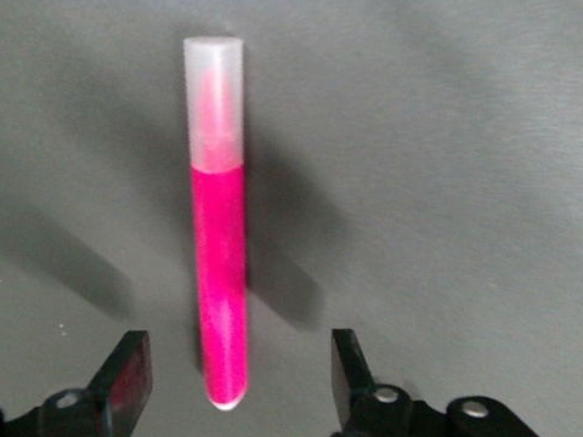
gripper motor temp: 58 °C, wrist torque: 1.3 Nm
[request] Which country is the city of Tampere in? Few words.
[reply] It's in Finland
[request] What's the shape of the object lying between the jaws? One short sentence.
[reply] It's a long, thin cylinder with a rounded end near the gripper.
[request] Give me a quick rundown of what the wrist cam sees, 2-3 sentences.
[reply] A bright pink, marker-like stick with a translucent cap end lies on a plain grey surface. Two black gripper fingers come in from the bottom corners, one on either side of it. Soft shadows fall across the surface.
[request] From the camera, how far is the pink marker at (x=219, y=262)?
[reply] 6.0 inches.
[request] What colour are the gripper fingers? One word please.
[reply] Black
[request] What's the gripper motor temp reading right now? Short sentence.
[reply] The gripper motor is at 58 °C.
